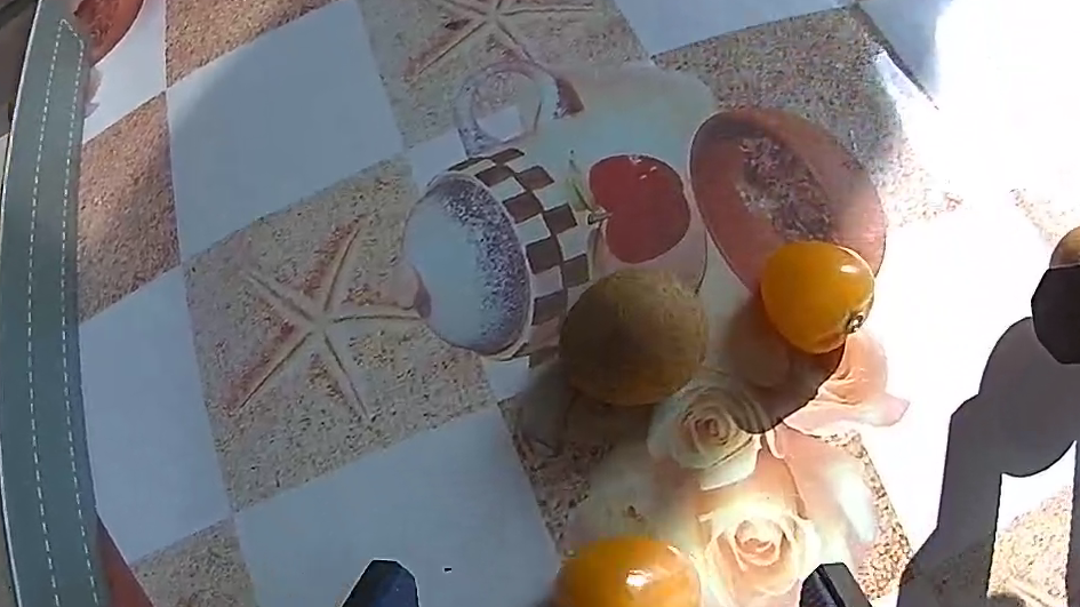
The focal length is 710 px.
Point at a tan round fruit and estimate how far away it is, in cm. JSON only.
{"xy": [631, 336], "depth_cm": 11.8}
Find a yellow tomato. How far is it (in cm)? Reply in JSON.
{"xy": [629, 602], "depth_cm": 10.7}
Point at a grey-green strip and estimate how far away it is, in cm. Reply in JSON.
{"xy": [44, 408], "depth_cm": 12.4}
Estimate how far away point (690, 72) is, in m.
0.158
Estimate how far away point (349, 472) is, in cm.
13.6
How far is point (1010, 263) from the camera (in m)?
0.142
